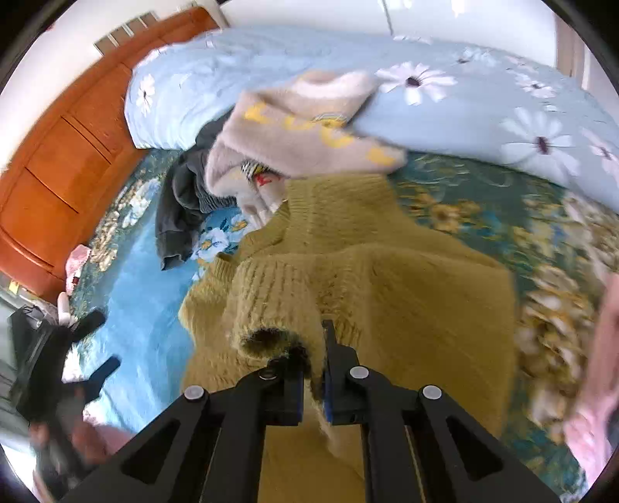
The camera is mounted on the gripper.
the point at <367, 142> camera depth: 31.9 centimetres
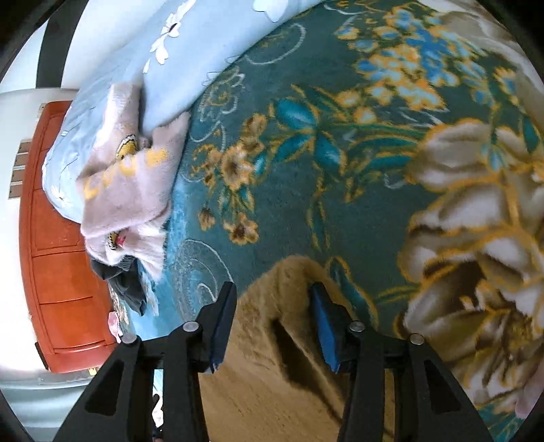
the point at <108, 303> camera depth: 82.8 centimetres
